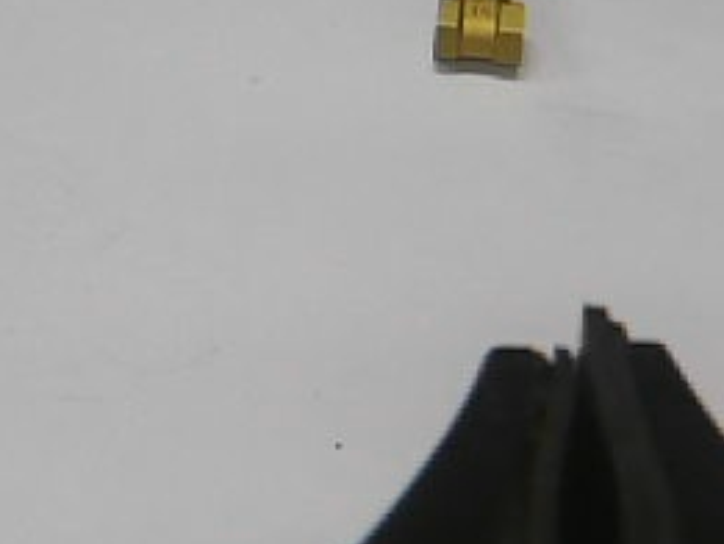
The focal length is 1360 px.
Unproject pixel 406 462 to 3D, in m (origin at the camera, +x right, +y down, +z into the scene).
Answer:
(0.014, 0.055, 0.410)

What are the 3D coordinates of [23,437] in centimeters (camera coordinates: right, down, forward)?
(-9.4, 4.6, 41.6)

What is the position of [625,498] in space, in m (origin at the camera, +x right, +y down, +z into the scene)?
(0.018, 0.015, 0.092)

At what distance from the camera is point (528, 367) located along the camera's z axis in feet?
0.392

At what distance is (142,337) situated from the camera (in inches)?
17.30

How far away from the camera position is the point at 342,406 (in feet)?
1.385

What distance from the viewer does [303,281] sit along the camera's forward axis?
455mm

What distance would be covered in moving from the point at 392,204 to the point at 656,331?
0.336 ft

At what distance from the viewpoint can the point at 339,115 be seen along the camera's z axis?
1.668 feet

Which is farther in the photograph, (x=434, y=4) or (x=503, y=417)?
(x=434, y=4)

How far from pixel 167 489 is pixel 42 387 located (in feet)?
0.175

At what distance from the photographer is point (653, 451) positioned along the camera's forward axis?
98 millimetres

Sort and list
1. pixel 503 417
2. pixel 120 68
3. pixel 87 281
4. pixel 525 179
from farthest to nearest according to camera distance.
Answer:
pixel 120 68 > pixel 525 179 > pixel 87 281 > pixel 503 417

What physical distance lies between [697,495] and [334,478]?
319 millimetres

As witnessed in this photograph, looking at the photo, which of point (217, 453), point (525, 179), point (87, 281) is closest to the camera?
point (217, 453)

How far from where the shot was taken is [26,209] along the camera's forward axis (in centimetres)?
47.5

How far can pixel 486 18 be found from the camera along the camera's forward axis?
1.684 ft

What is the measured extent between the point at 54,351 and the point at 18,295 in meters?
0.026

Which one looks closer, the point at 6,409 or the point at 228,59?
the point at 6,409

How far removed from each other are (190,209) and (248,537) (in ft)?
0.417

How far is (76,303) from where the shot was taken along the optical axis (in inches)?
17.64

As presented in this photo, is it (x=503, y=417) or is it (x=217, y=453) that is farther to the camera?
(x=217, y=453)

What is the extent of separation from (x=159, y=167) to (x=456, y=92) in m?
0.113
